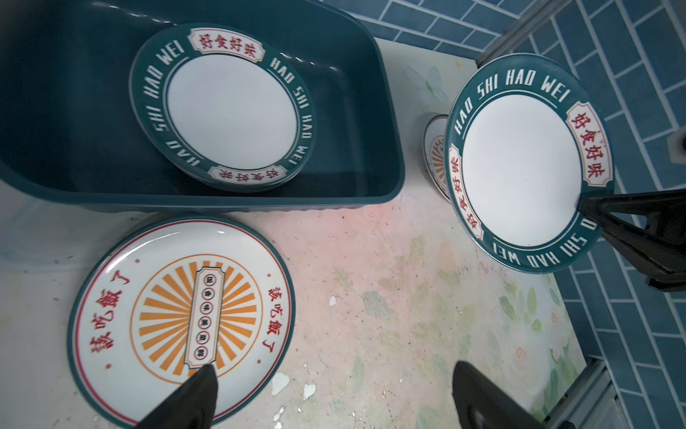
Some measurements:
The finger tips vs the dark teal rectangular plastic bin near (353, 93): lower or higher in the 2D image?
Lower

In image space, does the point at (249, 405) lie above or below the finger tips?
Below

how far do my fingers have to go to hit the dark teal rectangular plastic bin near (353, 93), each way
Right 0.035 m; up 0.103 m; forward 0.363 m

